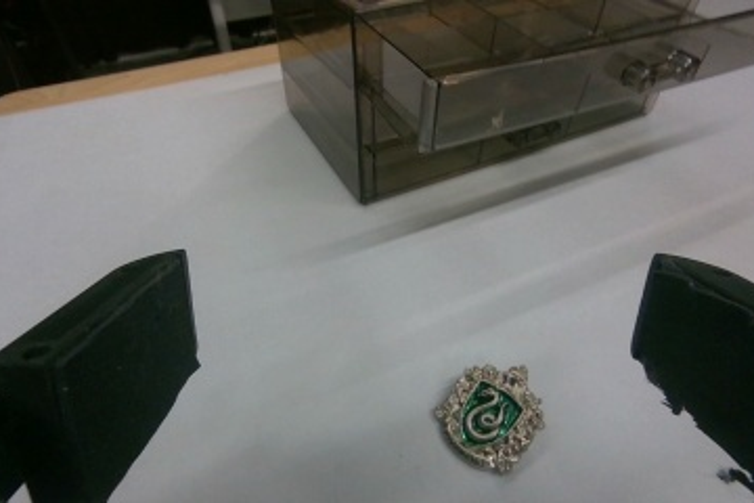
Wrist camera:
Q1. Work out how far the green snake-crest badge at pixel x=489, y=413 is from the camera's viewpoint.
A1. 6.5 in.

Q2. Would you mind estimating how wide the green snake-crest badge at pixel x=489, y=413 is?
A2. 1.2 in.

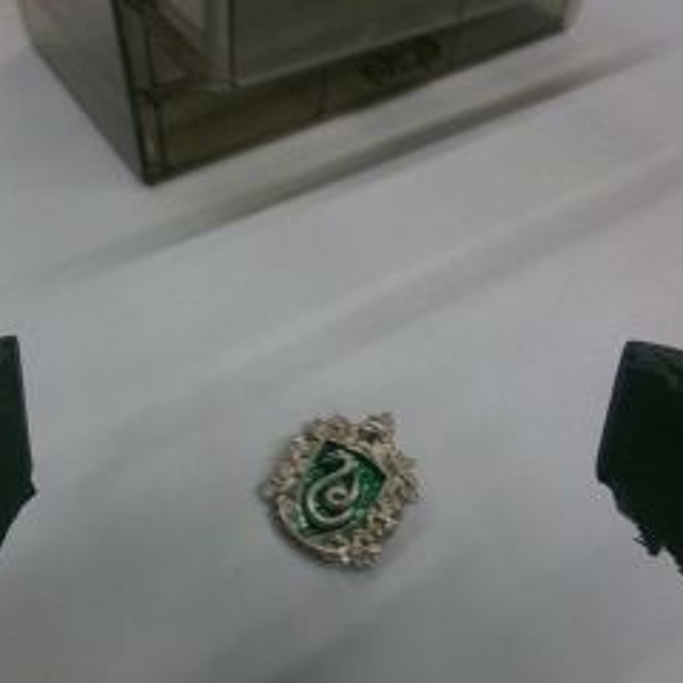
Q3. Work out how far the green snake-crest badge at pixel x=337, y=490 is from the camera's viewpoint.
A3. 6.0 in.

